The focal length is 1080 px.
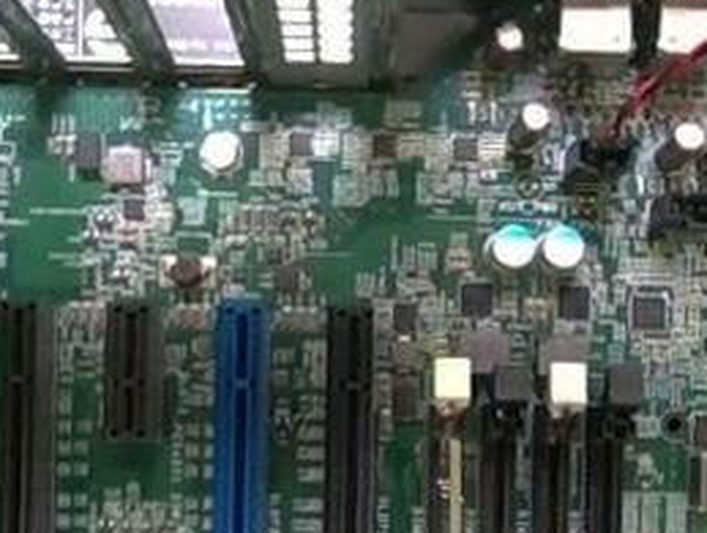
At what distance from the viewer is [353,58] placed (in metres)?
0.20

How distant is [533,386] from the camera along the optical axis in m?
0.20

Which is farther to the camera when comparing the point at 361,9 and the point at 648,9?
the point at 648,9

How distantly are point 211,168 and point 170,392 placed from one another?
0.04 meters

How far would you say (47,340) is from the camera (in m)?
0.20

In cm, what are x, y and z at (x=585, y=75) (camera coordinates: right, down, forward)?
(4.5, -3.6, 21.3)

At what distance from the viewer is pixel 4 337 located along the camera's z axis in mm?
201

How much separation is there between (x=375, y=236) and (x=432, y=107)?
0.03 meters

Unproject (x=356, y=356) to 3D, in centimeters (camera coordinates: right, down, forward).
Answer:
(0.1, 1.7, 20.2)

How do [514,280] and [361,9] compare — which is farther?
[514,280]

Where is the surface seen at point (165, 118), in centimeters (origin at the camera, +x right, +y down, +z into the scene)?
(-3.6, -2.8, 21.4)

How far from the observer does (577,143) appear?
20.1cm

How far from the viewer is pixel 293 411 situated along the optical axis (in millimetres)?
205

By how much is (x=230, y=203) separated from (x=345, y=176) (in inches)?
0.89

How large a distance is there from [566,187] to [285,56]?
59 mm

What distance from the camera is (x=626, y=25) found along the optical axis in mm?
200

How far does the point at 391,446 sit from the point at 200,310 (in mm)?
45

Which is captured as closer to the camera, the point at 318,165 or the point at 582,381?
the point at 582,381

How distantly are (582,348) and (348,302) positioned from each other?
0.149ft

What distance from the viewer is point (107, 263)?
0.21m

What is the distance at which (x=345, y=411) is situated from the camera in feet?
0.66
